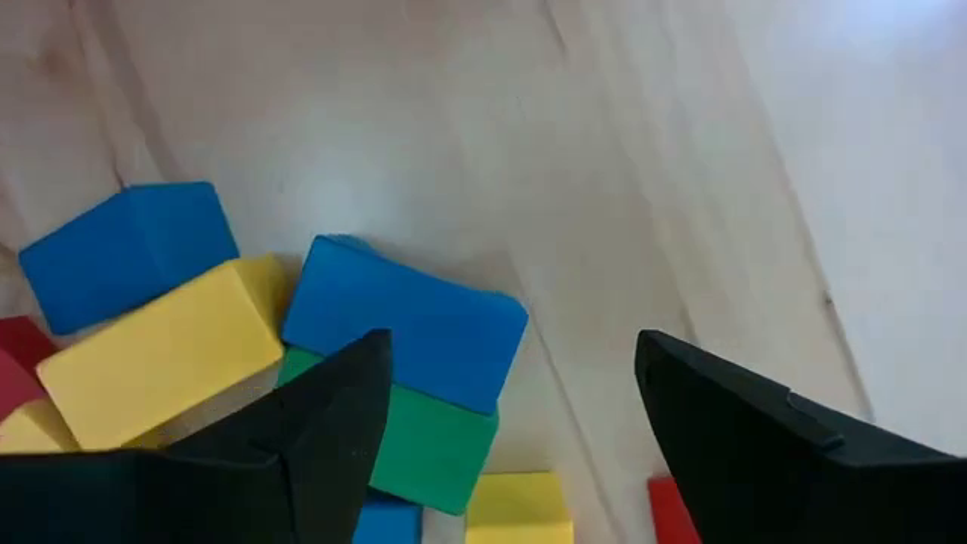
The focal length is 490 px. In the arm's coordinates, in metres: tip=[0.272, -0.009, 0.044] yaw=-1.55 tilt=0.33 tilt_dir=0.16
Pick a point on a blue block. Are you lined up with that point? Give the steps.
Blue block: pixel (404, 321)
Going straight down, the gripper lands at: (525, 338)
Gap right in the image ≈ -0.032 m
Gap up in the image ≈ 0.005 m
Image right, in the arm's axes = (cos(yaw), sin(yaw)) = (cos(-1.55), sin(-1.55)) = (0.021, -1.000)
Image up, in the arm's axes = (-sin(yaw), cos(yaw)) = (1.000, 0.021)
Move = gap right × image right + gap up × image up = -0.032 × (0.021, -1.000) + 0.005 × (1.000, 0.021) = (0.004, 0.032) m
Goal = tip + move = (0.272, -0.009) + (0.004, 0.032) = (0.276, 0.023) m
Length of the move = √(0.004² + 0.032²) = 0.032 m
Lined up (within 0.02 m)? 0.032 ≥ 0.02, so no
